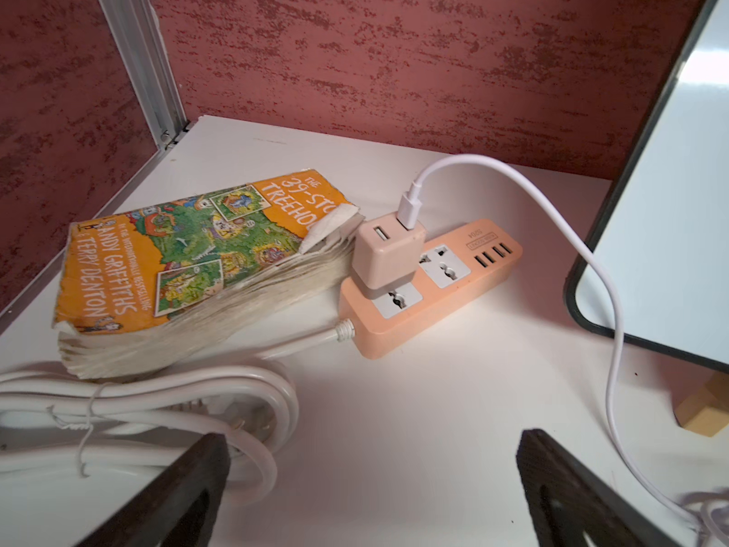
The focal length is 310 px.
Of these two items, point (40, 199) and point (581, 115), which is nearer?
point (40, 199)

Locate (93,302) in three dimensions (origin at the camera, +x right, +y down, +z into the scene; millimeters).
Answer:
(-152, 15, 177)

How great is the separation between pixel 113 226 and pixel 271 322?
0.137 metres

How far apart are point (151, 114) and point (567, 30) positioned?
0.490 metres

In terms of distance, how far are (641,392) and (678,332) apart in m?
0.070

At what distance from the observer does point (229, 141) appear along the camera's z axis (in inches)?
14.54

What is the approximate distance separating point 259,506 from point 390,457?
0.239 feet

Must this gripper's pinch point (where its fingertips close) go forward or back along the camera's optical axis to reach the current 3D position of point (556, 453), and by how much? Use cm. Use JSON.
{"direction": "back", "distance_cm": 1.7}

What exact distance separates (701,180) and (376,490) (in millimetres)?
227

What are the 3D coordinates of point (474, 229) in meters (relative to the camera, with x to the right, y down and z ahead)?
(0.096, -0.036, 0.266)

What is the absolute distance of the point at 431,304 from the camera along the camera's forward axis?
212mm

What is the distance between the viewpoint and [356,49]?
0.350 m

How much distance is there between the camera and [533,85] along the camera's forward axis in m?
0.352

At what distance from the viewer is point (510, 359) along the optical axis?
0.743 ft

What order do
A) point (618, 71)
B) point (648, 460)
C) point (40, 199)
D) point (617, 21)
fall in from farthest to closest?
1. point (618, 71)
2. point (617, 21)
3. point (40, 199)
4. point (648, 460)

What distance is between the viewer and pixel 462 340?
0.233 m

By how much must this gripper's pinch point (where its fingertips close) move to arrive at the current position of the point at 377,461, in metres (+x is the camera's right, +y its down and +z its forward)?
(0.005, 0.052, 0.082)

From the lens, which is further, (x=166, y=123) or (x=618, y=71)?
(x=166, y=123)

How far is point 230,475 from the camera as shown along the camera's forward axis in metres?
0.162

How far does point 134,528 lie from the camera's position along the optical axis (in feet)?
0.203

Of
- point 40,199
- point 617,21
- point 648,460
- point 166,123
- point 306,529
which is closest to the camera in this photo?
point 306,529

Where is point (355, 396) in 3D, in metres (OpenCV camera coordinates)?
(-0.006, 0.074, 0.199)

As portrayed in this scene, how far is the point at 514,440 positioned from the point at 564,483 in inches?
5.41

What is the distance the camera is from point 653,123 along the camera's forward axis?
14.6 centimetres

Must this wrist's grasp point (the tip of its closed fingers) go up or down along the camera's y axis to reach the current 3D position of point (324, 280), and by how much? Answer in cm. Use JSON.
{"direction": "up", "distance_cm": 4.5}

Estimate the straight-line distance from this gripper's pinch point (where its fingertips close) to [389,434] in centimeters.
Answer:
10.2

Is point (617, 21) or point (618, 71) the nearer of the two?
point (617, 21)
